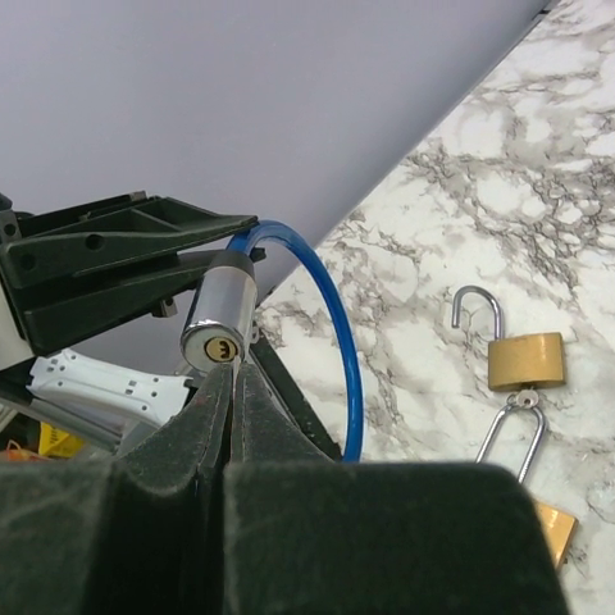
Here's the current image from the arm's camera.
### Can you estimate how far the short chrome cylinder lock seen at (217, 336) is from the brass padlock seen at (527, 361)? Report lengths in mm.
394 millimetres

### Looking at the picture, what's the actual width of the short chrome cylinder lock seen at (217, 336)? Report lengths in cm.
2.3 centimetres

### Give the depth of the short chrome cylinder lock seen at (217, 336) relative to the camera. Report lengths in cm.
17.5 centimetres

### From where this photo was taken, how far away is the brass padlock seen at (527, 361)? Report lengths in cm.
46.5 centimetres

